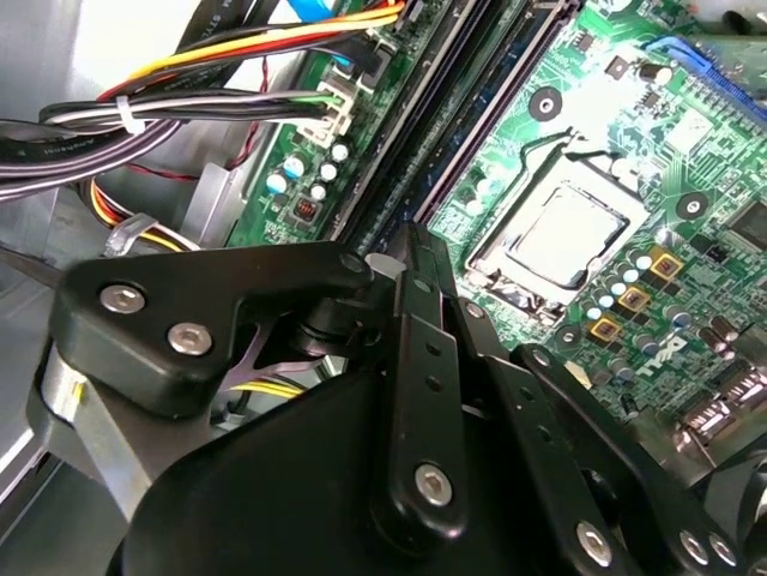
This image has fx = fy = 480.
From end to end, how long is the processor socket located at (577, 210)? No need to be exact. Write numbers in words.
Seventy-two millimetres.
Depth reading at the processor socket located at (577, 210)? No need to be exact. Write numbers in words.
One hundred eighty-seven millimetres.
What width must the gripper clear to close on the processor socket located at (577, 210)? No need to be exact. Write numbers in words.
Forty-nine millimetres.
